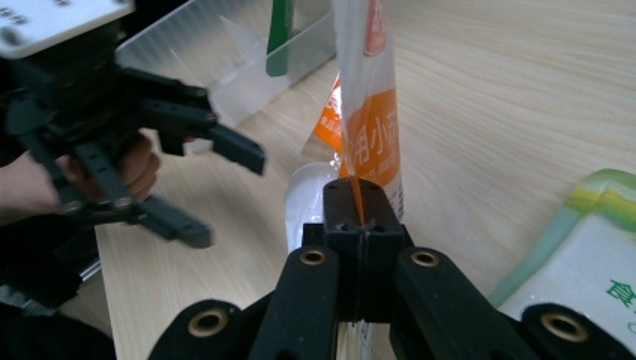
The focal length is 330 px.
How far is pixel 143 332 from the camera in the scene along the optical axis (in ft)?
0.799

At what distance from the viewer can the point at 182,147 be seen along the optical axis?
23.1cm

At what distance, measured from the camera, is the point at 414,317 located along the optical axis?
0.204 feet

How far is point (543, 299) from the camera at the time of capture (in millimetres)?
142

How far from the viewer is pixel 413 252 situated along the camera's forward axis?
73 mm

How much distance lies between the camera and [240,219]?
10.98 inches

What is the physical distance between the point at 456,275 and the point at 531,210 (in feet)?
0.561

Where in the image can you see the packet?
(368, 128)

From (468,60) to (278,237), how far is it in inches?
9.20

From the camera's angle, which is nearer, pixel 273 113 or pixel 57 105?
pixel 57 105

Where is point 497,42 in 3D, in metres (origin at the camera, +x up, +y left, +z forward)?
(0.128, -0.167, 0.298)

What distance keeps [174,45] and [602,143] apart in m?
0.432

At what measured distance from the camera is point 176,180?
34.2 cm

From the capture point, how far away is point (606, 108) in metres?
0.222

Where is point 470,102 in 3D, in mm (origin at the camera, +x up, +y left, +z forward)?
(65, -127, 267)

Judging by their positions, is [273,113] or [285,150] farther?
[273,113]

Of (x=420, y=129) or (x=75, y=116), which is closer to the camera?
(x=75, y=116)

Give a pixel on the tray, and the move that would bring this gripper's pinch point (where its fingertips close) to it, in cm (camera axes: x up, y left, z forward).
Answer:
(225,51), offset (18.1, 13.1, 32.2)

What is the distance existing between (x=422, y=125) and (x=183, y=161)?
0.826 feet

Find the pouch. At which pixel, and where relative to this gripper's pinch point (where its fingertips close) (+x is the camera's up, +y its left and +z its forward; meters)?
(578, 248), offset (-0.024, -0.115, 0.040)
